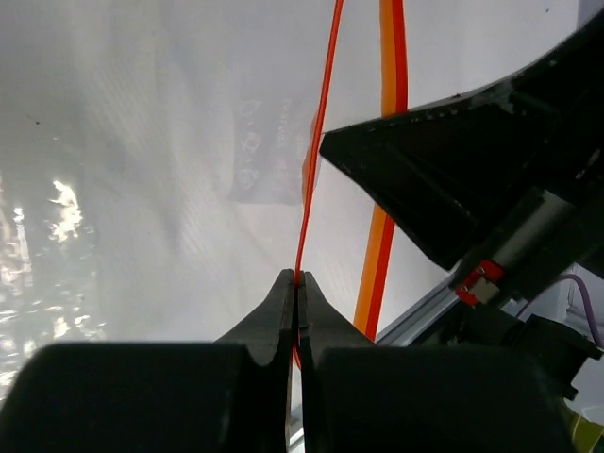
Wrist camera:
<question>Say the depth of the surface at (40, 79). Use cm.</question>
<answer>It's about 18.2 cm away.</answer>
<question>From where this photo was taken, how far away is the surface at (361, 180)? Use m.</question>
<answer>0.163 m.</answer>
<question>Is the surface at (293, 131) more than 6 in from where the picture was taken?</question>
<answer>yes</answer>
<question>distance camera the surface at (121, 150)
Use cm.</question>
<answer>I'd say 21.2 cm.</answer>
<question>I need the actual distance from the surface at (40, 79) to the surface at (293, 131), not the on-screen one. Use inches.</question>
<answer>Looks like 6.0 in.</answer>
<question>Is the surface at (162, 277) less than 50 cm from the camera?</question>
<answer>yes</answer>
